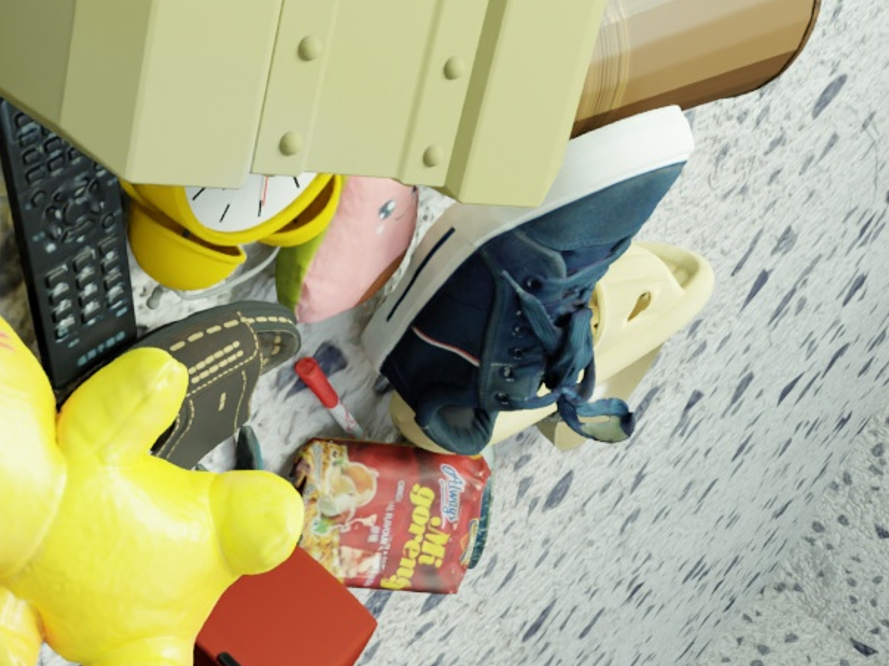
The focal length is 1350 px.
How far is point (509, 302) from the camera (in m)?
0.63
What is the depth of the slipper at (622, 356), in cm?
88.2
